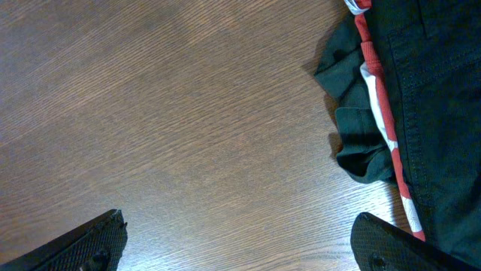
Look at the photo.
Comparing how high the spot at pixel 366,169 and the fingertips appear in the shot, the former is higher.
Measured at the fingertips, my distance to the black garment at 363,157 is 191 millimetres.
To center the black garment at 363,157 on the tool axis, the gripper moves 123 millimetres to the right and 49 millimetres down.
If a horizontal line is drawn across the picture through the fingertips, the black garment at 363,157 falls above it.
